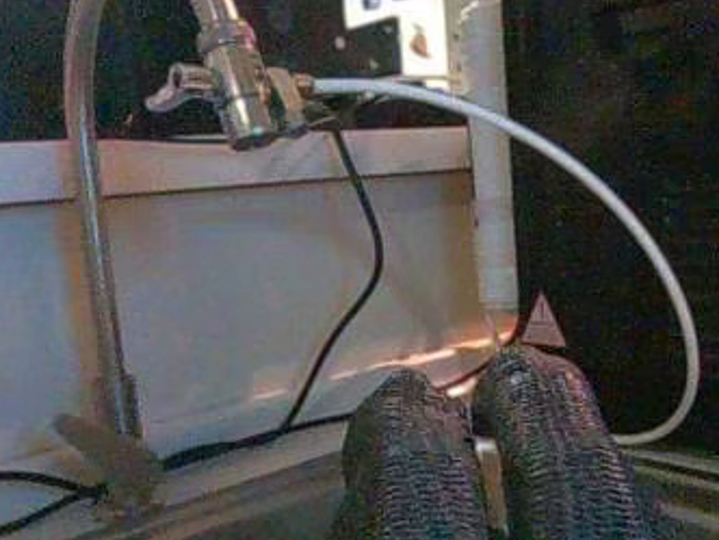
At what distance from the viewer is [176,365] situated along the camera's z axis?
615mm

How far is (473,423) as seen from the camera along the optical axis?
90 millimetres

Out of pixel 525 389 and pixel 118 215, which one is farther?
pixel 118 215

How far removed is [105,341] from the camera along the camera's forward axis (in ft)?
1.737

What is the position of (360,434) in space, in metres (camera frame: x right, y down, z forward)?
(0.000, 0.016, 0.084)

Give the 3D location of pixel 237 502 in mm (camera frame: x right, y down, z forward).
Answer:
(-79, 150, 552)

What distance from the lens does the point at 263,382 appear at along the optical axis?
66.0 cm

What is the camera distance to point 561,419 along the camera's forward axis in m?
0.080

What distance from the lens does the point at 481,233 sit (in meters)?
0.686

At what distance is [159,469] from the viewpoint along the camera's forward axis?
512 millimetres

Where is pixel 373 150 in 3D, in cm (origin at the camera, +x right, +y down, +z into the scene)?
(1.1, -9.3, 70.3)

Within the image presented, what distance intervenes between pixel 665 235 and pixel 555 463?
1.692 feet

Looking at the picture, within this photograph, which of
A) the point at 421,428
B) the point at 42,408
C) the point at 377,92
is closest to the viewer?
the point at 421,428

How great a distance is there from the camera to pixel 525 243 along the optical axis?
2.110ft

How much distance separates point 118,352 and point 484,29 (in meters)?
0.352

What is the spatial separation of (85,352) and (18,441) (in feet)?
0.221

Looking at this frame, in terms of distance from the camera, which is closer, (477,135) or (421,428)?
(421,428)

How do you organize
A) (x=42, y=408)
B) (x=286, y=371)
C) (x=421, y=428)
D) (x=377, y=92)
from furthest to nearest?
(x=286, y=371) > (x=42, y=408) > (x=377, y=92) > (x=421, y=428)

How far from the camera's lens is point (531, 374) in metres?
0.089

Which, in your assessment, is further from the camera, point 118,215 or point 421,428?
point 118,215

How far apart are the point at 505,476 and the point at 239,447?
1.897 feet

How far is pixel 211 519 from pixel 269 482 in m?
0.055

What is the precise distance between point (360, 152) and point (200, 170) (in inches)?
5.75
